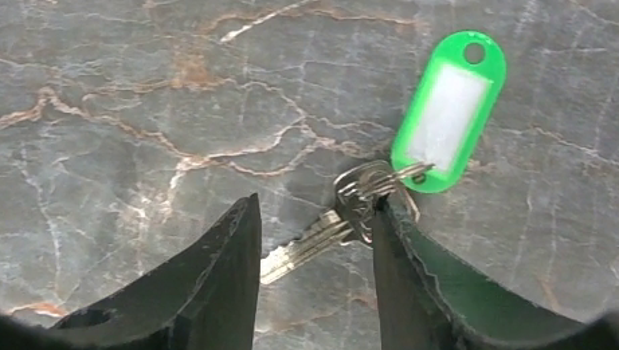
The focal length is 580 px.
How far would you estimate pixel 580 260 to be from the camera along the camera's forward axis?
170 mm

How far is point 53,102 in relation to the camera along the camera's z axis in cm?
17.7

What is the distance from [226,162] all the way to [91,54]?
5.2cm

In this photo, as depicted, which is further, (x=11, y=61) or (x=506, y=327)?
(x=11, y=61)

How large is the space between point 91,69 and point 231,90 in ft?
0.14

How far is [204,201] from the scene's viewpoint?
0.582 ft

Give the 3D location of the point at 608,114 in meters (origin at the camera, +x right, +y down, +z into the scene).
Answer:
(0.086, -0.017, 0.164)

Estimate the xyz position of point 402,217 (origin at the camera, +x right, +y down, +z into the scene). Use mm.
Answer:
(20, 9, 127)

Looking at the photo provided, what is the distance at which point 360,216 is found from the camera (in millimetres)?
173

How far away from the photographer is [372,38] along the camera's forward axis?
0.17 metres

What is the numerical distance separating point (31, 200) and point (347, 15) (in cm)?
11.2

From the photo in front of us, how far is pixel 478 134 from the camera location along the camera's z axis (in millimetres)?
167

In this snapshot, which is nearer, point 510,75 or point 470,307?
point 470,307

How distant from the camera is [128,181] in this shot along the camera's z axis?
179 millimetres

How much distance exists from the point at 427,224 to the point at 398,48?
53mm

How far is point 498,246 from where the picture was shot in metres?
0.17

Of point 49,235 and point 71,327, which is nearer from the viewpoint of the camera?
point 71,327
